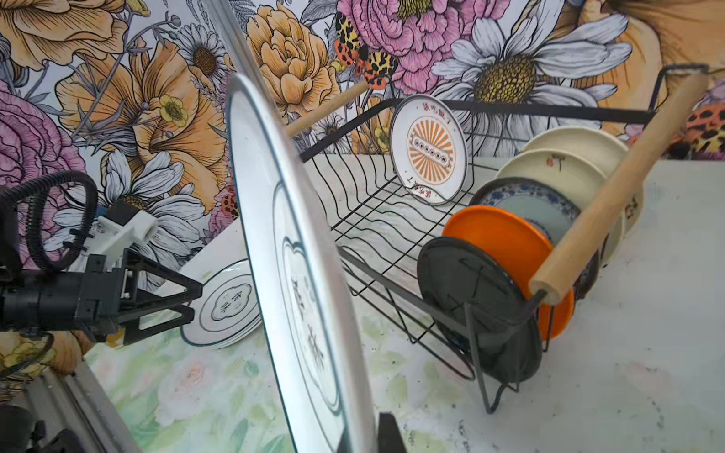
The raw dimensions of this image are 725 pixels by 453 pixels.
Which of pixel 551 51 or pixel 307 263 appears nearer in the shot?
pixel 307 263

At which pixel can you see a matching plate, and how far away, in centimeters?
(225,302), 53.3 centimeters

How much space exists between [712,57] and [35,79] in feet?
3.381

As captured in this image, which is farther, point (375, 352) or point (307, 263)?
point (375, 352)

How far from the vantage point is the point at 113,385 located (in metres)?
0.507

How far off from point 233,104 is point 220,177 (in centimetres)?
78.8

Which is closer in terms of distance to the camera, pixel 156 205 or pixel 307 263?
pixel 307 263

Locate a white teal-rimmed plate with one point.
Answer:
(300, 274)

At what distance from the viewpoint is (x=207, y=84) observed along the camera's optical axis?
800 millimetres

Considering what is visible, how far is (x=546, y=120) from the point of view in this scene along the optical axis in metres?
0.553

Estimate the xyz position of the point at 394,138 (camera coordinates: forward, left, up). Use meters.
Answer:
(0.598, -0.061, 0.153)

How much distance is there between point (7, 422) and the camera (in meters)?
0.324

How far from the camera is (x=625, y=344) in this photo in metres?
0.302

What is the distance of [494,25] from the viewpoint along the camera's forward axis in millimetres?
516

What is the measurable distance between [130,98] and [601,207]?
0.836 m

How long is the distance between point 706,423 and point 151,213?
0.933 metres

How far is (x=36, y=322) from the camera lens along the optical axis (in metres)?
0.289

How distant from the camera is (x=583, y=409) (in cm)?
27.3

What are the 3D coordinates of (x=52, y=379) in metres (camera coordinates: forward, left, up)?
(0.572, 0.585, -0.271)
